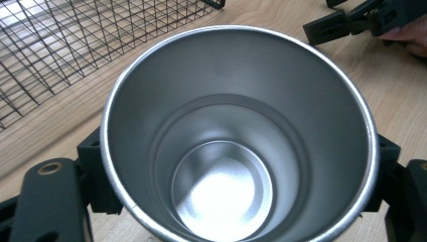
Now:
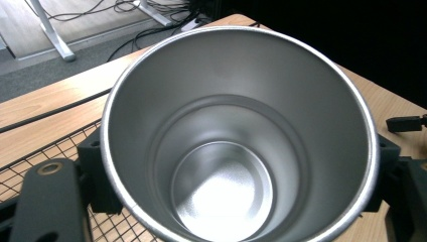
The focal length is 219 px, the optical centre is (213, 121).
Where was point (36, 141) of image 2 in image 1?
out of view
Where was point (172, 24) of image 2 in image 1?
out of view
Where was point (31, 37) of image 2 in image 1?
out of view
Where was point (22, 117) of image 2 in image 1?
out of view
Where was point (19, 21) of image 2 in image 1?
out of view
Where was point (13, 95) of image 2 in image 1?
out of view
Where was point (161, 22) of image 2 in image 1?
out of view
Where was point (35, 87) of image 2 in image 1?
out of view
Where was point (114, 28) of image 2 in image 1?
out of view
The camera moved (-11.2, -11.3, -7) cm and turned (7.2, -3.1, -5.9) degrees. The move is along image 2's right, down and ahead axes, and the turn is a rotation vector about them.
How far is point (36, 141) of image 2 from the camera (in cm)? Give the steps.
Match in image 1: out of view, so can't triangulate
Depth by eye ≈ 30.2 cm
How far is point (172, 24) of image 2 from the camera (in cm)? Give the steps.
Match in image 1: out of view, so can't triangulate
Depth by eye ≈ 177.7 cm
